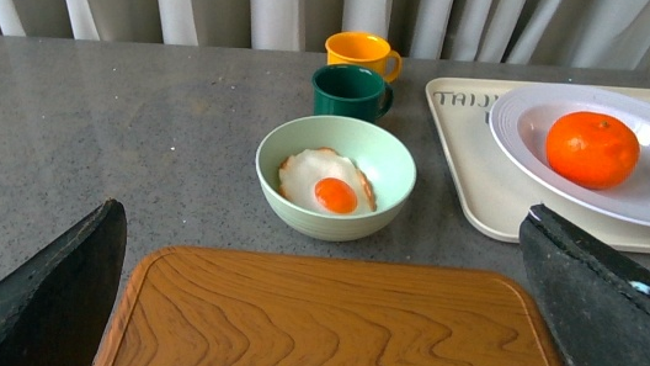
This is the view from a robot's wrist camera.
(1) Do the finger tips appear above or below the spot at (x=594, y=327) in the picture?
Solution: above
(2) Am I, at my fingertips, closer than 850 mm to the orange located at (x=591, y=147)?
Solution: yep
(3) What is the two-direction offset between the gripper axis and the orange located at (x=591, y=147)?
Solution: 265 mm right; 166 mm down
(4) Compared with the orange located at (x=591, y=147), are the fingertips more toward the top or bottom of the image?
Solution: bottom
